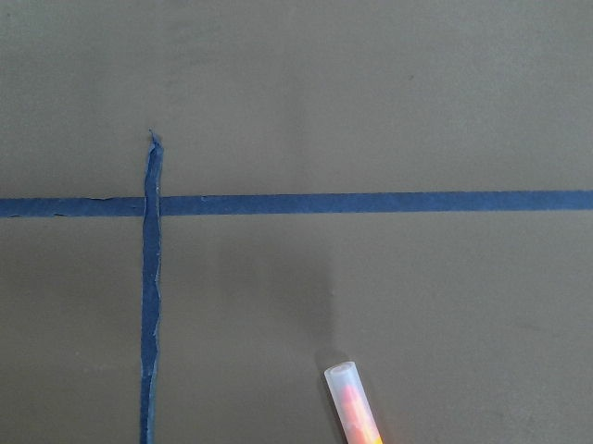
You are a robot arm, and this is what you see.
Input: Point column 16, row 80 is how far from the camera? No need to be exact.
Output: Approx. 23 centimetres.
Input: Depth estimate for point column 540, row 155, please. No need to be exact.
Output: Approx. 22 centimetres.
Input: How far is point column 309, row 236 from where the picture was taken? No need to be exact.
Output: Approx. 22 centimetres.
